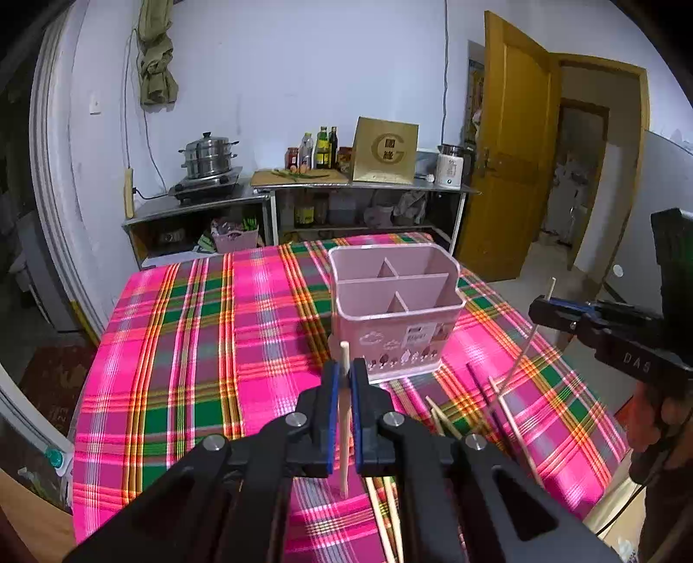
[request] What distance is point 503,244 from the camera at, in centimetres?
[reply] ~167.9 cm.
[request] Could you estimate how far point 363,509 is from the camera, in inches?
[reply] ~7.7 in.
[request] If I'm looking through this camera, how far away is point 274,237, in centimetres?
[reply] ~121.3 cm.
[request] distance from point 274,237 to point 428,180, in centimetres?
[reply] ~87.2 cm.
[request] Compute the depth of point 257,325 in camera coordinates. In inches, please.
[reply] ~15.7 in.
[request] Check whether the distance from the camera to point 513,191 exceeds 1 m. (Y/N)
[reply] Y.
